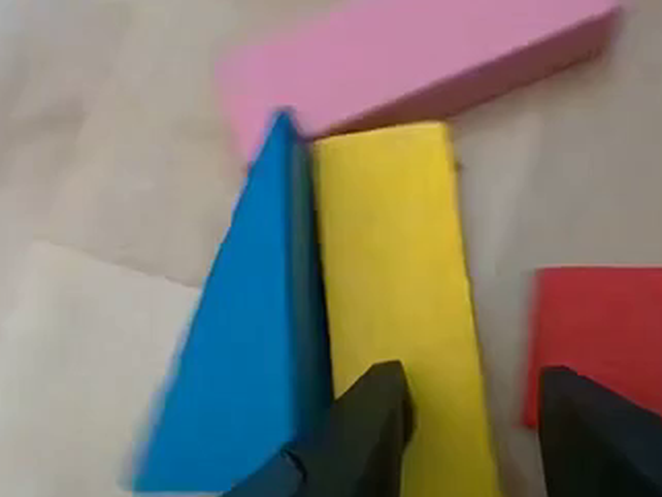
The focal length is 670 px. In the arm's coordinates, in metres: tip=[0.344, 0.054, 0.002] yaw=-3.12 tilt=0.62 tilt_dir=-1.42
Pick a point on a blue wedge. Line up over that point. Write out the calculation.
Blue wedge: pixel (242, 349)
Spot straight below the gripper: (462, 407)
Gap right in the picture ~ -0.032 m
Gap up in the picture ~ 0.007 m
Picture right, in the arm's axes = (cos(yaw), sin(yaw)) = (cos(-3.12), sin(-3.12)) = (-1.000, -0.022)
Picture up, in the arm's axes = (-sin(yaw), cos(yaw)) = (0.022, -1.000)
Move = gap right * picture right + gap up * picture up = -0.032 * (-1.000, -0.022) + 0.007 * (0.022, -1.000) = (0.032, -0.006) m
Goal = tip + move = (0.344, 0.054) + (0.032, -0.006) = (0.376, 0.048) m
Distance to move = sqrt(0.032**2 + (-0.006)**2) = 0.033 m
Lined up to begin with (within 0.02 m)? 0.033 >= 0.02, so no
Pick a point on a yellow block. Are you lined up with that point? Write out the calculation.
Yellow block: pixel (396, 328)
Spot straight below the gripper: (462, 407)
Gap right in the picture ~ -0.011 m
Gap up in the picture ~ 0.012 m
Picture right, in the arm's axes = (cos(yaw), sin(yaw)) = (cos(-3.12), sin(-3.12)) = (-1.000, -0.022)
Picture up, in the arm's axes = (-sin(yaw), cos(yaw)) = (0.022, -1.000)
Move = gap right * picture right + gap up * picture up = -0.011 * (-1.000, -0.022) + 0.012 * (0.022, -1.000) = (0.011, -0.012) m
Goal = tip + move = (0.344, 0.054) + (0.011, -0.012) = (0.355, 0.042) m
Distance to move = sqrt(0.011**2 + (-0.012)**2) = 0.016 m
Lined up (within 0.02 m)? 0.016 < 0.02, so yes
